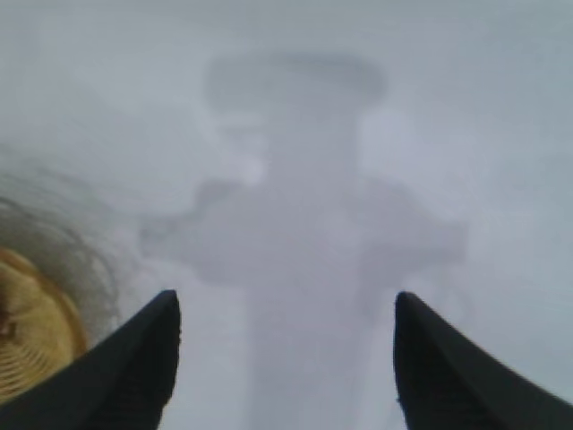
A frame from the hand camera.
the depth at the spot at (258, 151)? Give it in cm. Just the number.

22.6

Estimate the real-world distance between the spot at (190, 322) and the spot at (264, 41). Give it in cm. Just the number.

14.5

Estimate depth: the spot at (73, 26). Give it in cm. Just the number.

21.9

